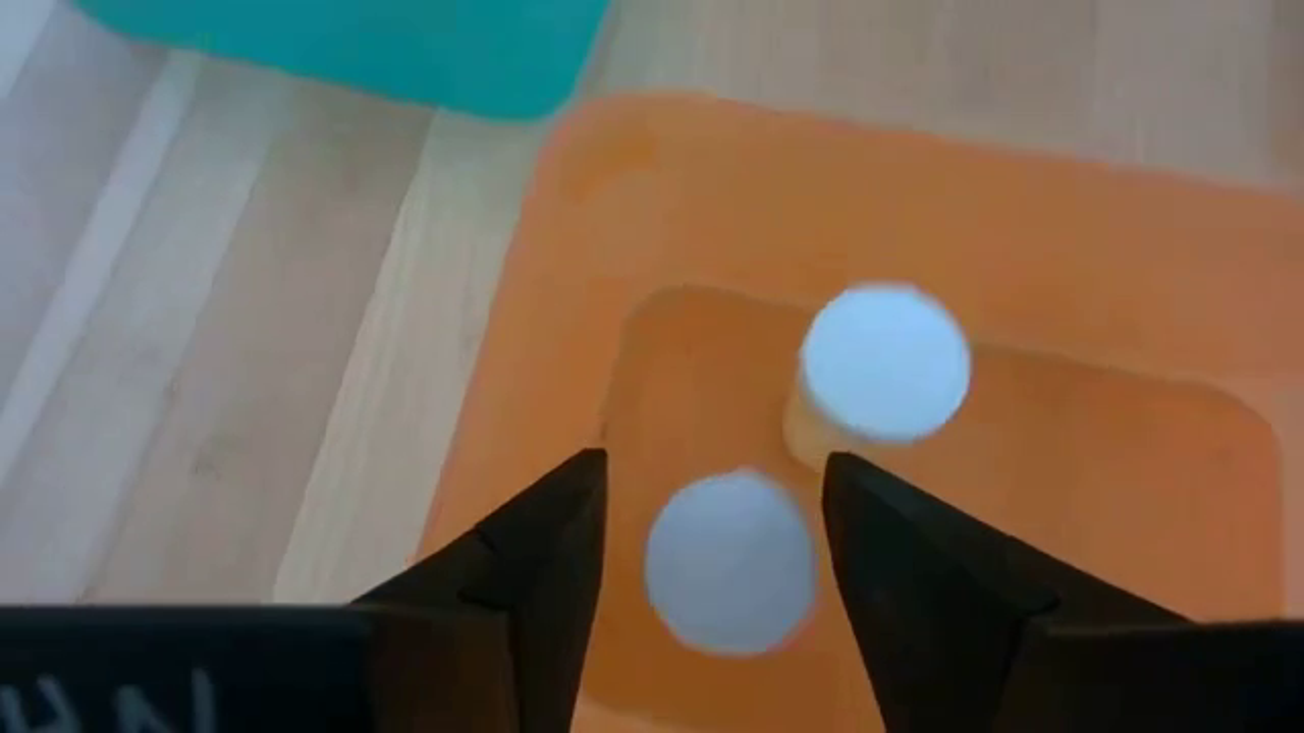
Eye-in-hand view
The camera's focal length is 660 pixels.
1. Can you tell how far the white cap near (x=885, y=349) is from the camera?
As far as I can tell, the white cap near (x=885, y=349) is 106 mm from the camera.
2. Edge to edge, how wide is the white cap near (x=885, y=349)?
The real-world width of the white cap near (x=885, y=349) is close to 27 mm.
3. The orange bin is how far from the camera?
The camera is separated from the orange bin by 176 mm.
